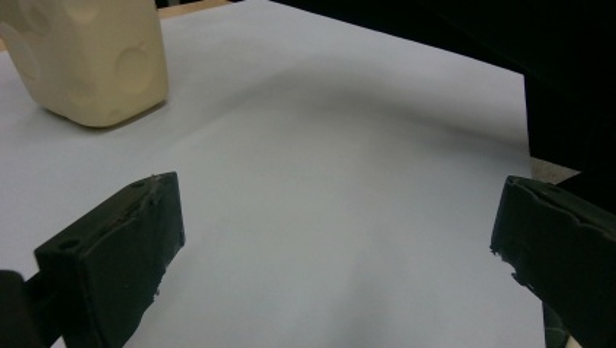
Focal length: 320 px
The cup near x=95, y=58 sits 8.0 inches from the camera.
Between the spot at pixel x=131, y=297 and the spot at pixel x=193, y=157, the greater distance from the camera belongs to the spot at pixel x=193, y=157.
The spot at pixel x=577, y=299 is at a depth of 2.6 inches.
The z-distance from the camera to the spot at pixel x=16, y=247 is 6.2 inches.
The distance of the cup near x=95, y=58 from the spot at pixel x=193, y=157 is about 3.5 inches.
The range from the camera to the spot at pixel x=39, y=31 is 7.5 inches.
